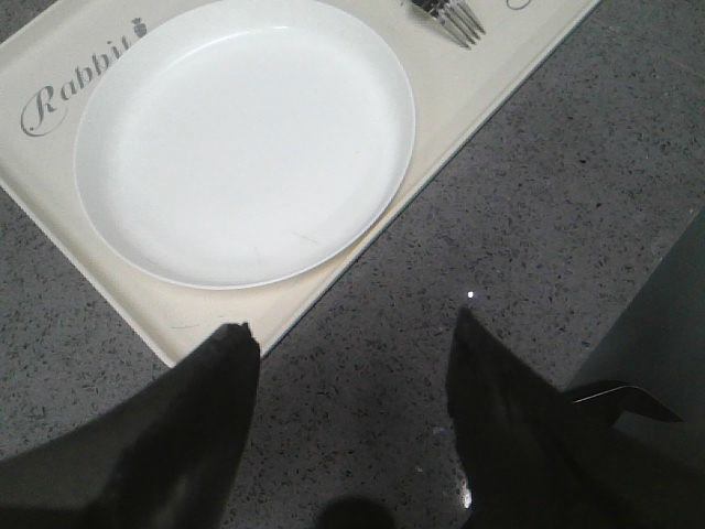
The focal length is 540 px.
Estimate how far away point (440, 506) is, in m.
0.23
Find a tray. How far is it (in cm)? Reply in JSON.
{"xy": [55, 61], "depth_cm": 34.7}
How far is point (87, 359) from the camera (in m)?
0.27
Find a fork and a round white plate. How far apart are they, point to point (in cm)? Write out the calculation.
Fork: pixel (458, 28), depth: about 32.0 cm
Round white plate: pixel (246, 140), depth: about 30.7 cm
Gap across the image: about 14.1 cm
Depth gap = 32.0 - 30.7 = 1.3 cm
Straight-line distance = sqrt(gap across the image^2 + depth gap^2) = sqrt(14.1^2 + 1.3^2) = 14.2 cm
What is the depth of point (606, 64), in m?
0.31
